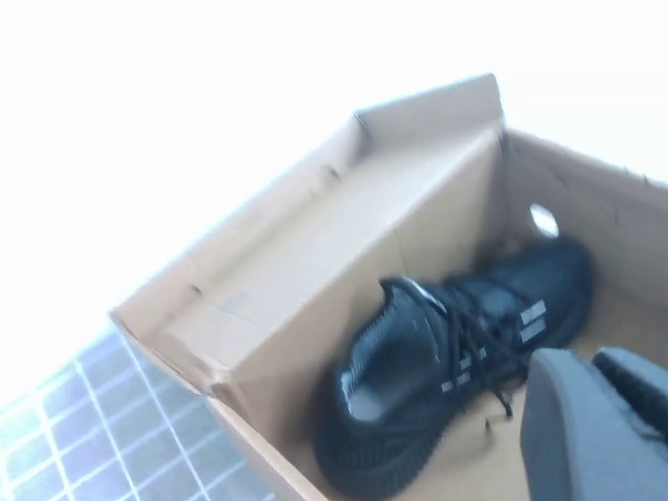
Find the distance between the spot at (489, 12) and the camera. Report lengths in inches. 28.3
What's the depth of the spot at (282, 91) in this frame? Report lengths in inches. 24.3
Is the camera closer to the spot at (592, 39) than to the spot at (332, 140)? Answer yes or no. No.
Could you estimate how far the spot at (209, 331) is from the camera? Report lengths in inches. 20.8
